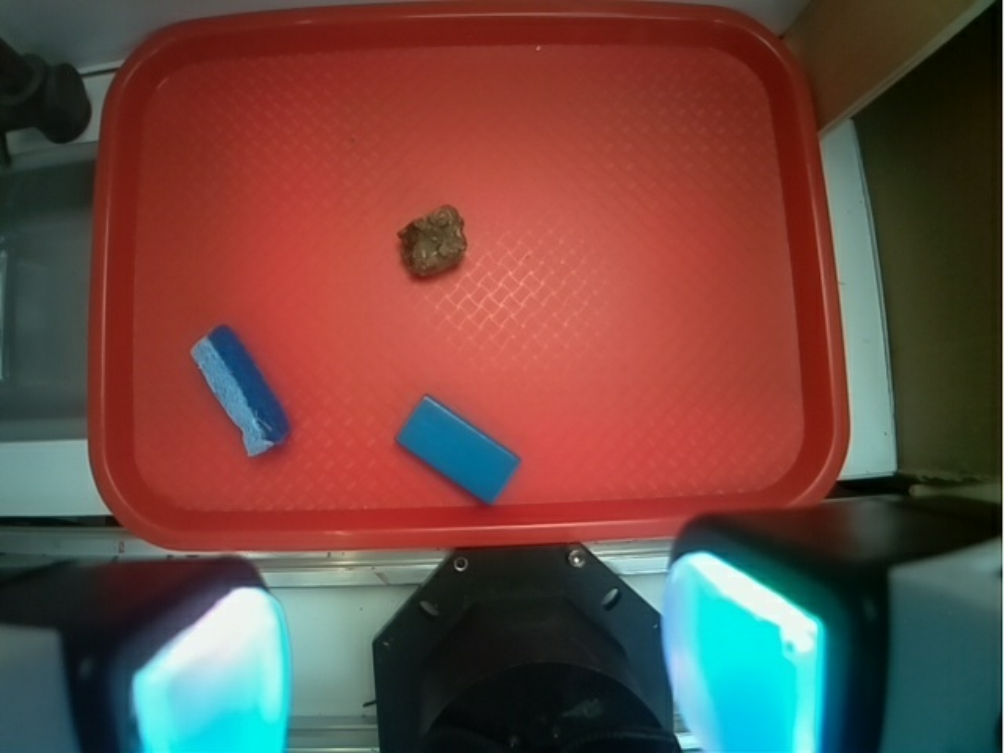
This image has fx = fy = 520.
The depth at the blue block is 25.6 centimetres.
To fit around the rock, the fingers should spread 3.5 centimetres.
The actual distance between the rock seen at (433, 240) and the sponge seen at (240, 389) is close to 12.0 centimetres.
